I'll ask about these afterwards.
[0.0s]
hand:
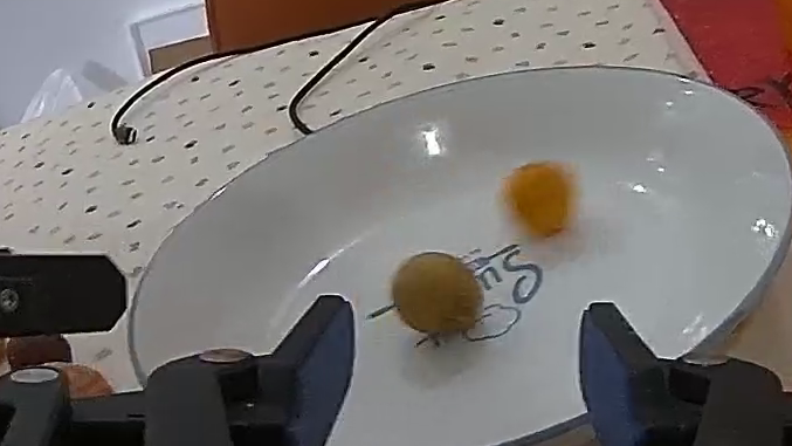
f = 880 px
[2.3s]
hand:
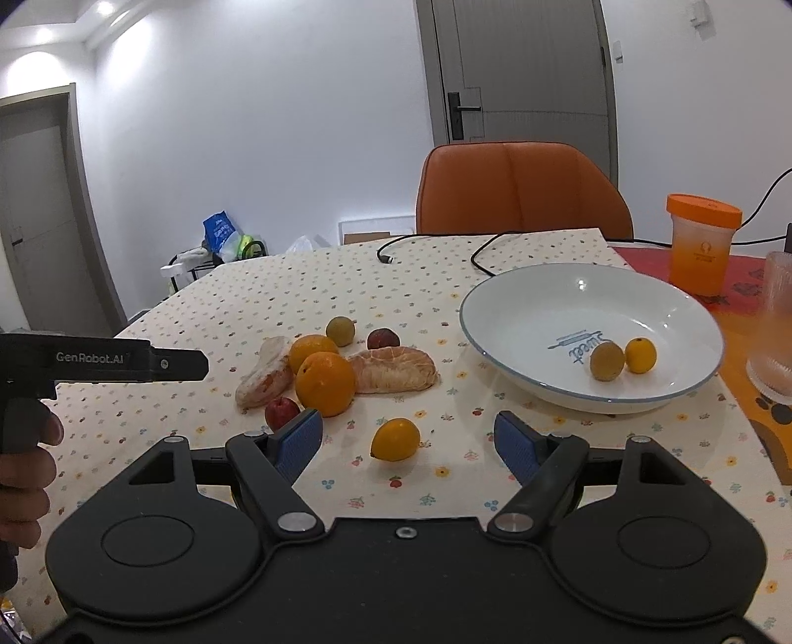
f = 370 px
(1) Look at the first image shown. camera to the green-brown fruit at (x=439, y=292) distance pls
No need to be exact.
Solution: roughly 24 cm
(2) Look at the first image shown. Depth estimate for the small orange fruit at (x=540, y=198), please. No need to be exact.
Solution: roughly 29 cm
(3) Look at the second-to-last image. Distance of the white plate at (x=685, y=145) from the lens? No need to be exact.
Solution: roughly 28 cm
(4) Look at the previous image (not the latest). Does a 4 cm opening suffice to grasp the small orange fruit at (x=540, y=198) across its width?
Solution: yes
